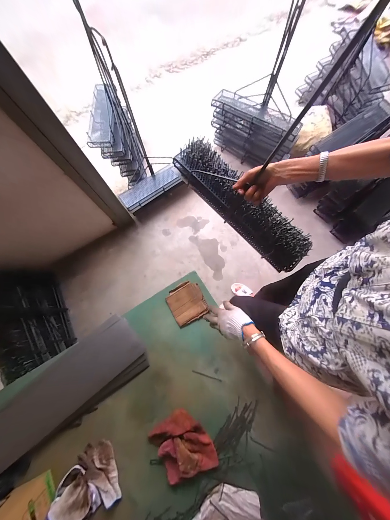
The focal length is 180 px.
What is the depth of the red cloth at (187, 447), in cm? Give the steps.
Edge pixels: (175, 410), (204, 471)
Actual size ~ 20.9 cm
Apparent size = sqrt((204 - 175)**2 + (471 - 410)**2) = 68 px
Depth = focal length * actual size / apparent size = 180 * 20.9 / 68 = 55.3 cm
